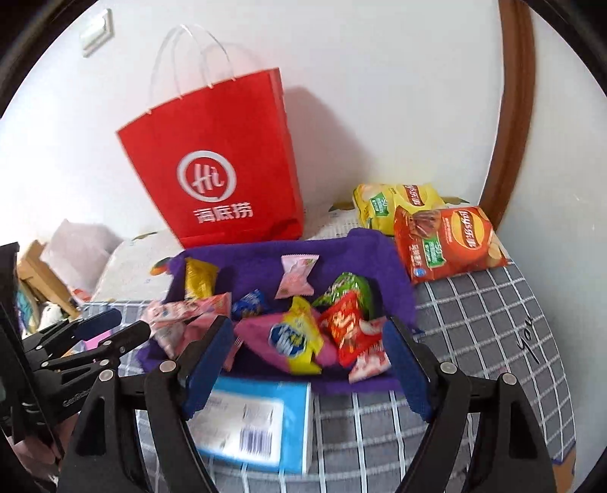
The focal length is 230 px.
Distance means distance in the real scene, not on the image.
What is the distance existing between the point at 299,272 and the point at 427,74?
40.8 cm

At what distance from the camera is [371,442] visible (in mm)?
183

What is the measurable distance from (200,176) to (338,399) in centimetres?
32.4

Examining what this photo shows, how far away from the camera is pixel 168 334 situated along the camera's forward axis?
0.843 feet

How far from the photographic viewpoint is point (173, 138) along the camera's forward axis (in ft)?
0.751

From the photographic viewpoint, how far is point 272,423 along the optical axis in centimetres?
16.5

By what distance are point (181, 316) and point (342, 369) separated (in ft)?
0.660

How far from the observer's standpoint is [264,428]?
16.2 cm

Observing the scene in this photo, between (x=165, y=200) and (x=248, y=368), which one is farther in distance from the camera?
(x=165, y=200)

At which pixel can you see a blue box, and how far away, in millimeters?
(258, 413), 171 millimeters

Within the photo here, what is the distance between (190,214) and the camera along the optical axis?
1.072 ft

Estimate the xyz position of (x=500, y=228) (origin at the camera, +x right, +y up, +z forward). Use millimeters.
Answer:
(498, 78, 451)

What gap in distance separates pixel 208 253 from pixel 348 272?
0.222 m

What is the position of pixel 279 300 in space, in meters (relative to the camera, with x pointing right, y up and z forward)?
(-0.039, -0.059, 0.316)

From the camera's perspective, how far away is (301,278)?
0.312 m

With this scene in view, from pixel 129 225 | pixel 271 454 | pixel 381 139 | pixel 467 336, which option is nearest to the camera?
pixel 271 454

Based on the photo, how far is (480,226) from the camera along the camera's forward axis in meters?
0.287

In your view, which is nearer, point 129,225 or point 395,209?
point 395,209

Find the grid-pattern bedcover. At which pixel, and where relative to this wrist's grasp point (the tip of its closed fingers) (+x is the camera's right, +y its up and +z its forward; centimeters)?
(474,322), offset (22.6, -5.2, 12.2)
